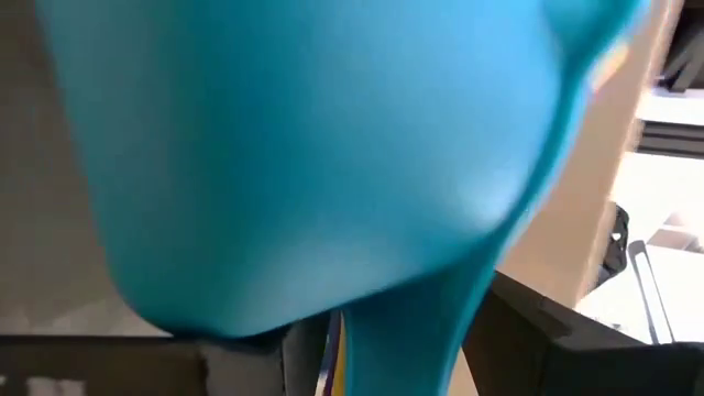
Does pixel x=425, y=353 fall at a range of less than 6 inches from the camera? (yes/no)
yes

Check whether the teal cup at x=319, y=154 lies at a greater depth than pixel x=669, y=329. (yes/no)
no

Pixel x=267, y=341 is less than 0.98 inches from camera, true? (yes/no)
no

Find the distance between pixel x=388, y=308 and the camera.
2.9 inches

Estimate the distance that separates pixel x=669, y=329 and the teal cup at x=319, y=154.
117.2 inches

